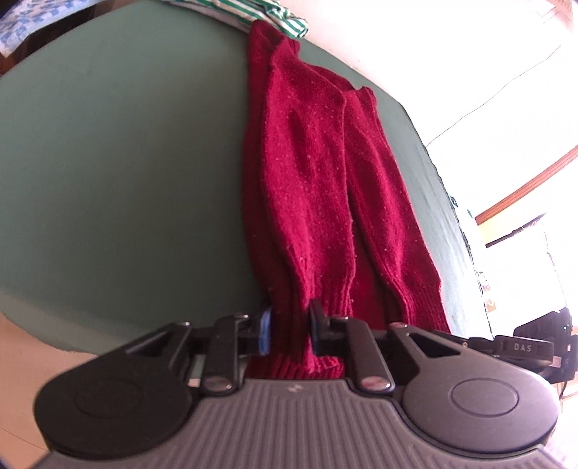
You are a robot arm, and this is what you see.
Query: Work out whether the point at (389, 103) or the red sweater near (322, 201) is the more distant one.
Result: The point at (389, 103) is the farther one.
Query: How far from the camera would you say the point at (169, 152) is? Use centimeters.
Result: Its depth is about 19.6 centimeters.
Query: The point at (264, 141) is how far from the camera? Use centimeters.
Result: Roughly 21.8 centimeters.
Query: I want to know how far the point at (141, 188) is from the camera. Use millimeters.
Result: Depth: 169 millimeters.
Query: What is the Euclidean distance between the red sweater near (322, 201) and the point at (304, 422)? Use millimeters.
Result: Just about 194 millimeters.
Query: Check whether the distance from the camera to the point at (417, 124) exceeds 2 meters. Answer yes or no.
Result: No.
